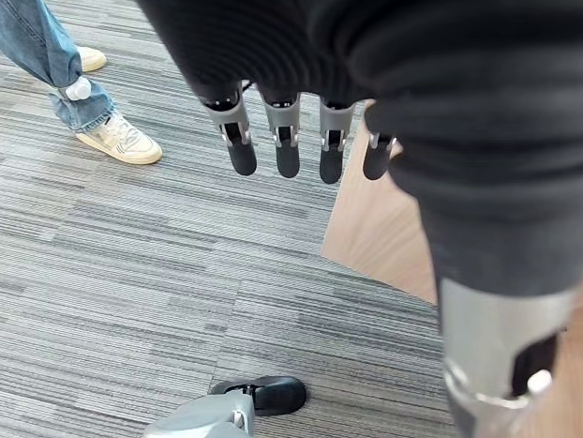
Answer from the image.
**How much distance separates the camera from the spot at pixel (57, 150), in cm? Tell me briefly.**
The spot at pixel (57, 150) is at a depth of 80.6 cm.

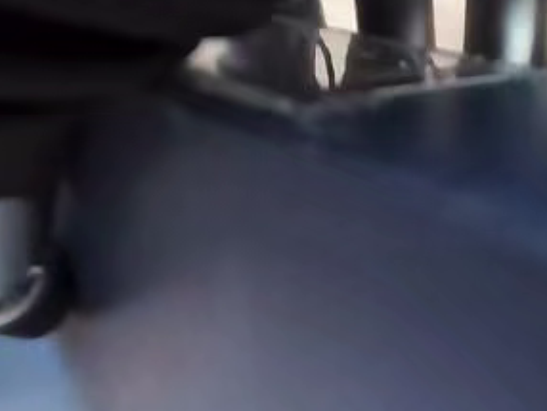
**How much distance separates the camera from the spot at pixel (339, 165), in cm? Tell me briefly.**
The spot at pixel (339, 165) is at a depth of 6.2 cm.

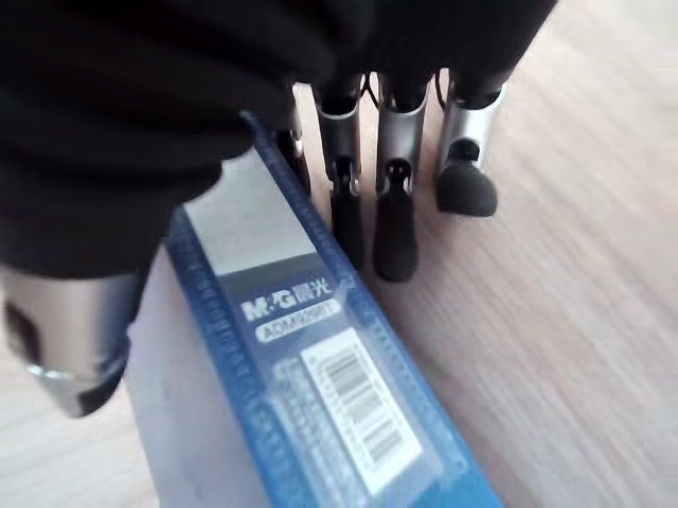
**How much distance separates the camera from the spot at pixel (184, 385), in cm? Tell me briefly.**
The spot at pixel (184, 385) is at a depth of 9.7 cm.

